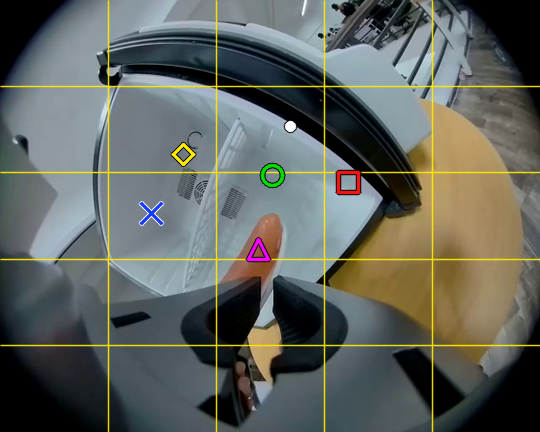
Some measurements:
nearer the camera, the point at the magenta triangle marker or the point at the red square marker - the point at the magenta triangle marker
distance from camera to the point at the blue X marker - 28.8 cm
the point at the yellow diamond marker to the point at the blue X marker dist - 19.1 cm
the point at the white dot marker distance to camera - 11.3 cm
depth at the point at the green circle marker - 33.3 cm
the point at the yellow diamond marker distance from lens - 29.3 cm
